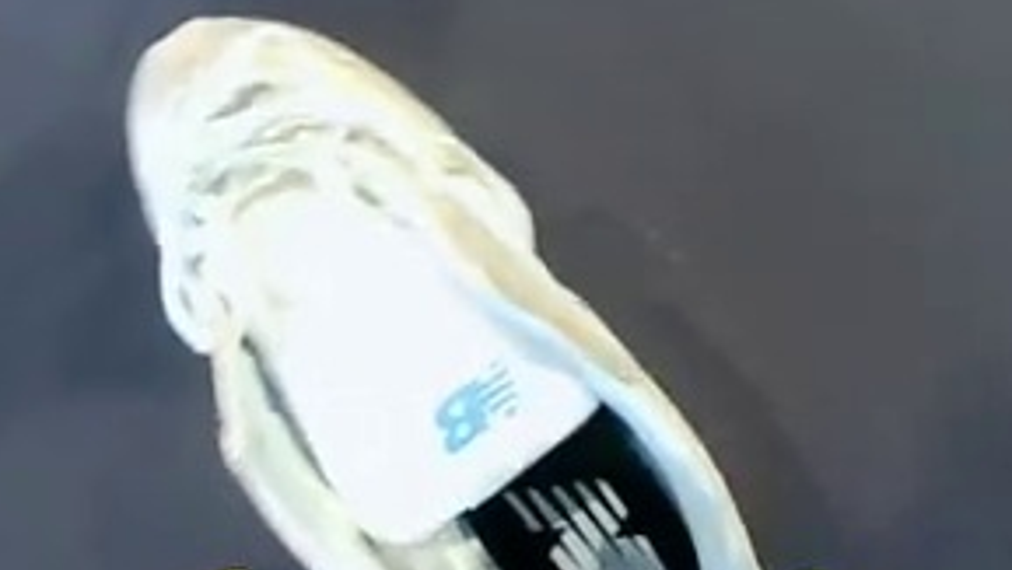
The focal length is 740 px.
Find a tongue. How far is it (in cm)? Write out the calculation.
Pixel: (418, 407)
Edges: (302, 430), (451, 282)
Size in the image = sqrt((451 - 302)**2 + (430 - 282)**2) = 210 px
Physical size ~ 5.0 cm
Depth = focal length * physical size / size in the image = 740 * 5.0 / 210 = 17.6 cm
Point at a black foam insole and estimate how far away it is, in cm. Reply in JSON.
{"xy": [590, 508], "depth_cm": 20.1}
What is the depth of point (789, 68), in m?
0.28
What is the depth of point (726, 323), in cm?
25.3
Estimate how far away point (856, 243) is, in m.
0.26
